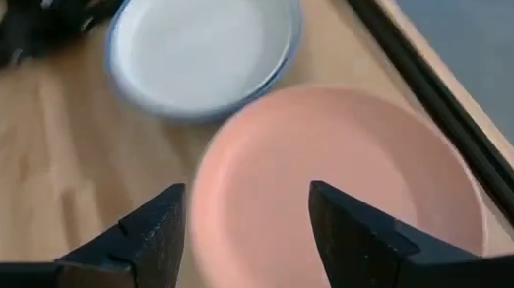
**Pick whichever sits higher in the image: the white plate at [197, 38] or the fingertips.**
In the image, the white plate at [197, 38] appears higher than the fingertips.

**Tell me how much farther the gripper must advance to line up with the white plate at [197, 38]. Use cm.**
24.3 cm in the pointing direction.

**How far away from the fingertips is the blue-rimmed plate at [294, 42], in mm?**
roughly 213 mm

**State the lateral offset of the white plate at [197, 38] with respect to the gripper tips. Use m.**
I'd say 0.031 m left.

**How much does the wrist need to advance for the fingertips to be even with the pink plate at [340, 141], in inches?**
Roughly 5.5 in.

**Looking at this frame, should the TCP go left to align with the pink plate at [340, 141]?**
no

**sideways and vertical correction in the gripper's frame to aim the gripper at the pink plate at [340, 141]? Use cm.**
It's 8.6 cm right and 3.2 cm down.

